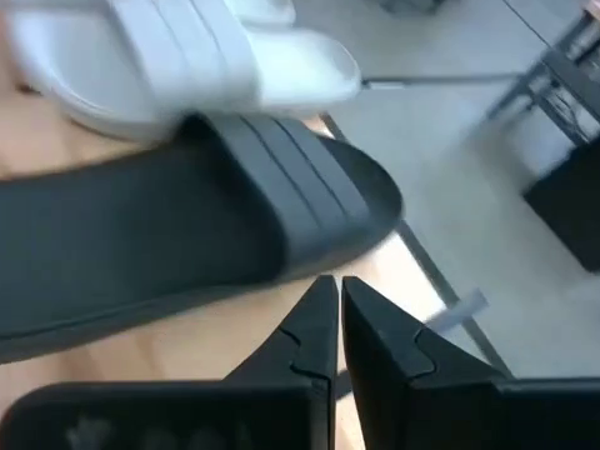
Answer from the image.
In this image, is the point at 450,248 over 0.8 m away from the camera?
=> yep
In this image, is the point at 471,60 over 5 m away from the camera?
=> nope
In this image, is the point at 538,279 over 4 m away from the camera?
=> nope
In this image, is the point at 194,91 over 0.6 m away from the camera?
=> nope
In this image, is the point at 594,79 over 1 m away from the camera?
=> yep
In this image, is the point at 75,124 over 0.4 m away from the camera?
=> nope
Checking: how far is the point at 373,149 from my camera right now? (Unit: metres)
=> 2.0 m from the camera.
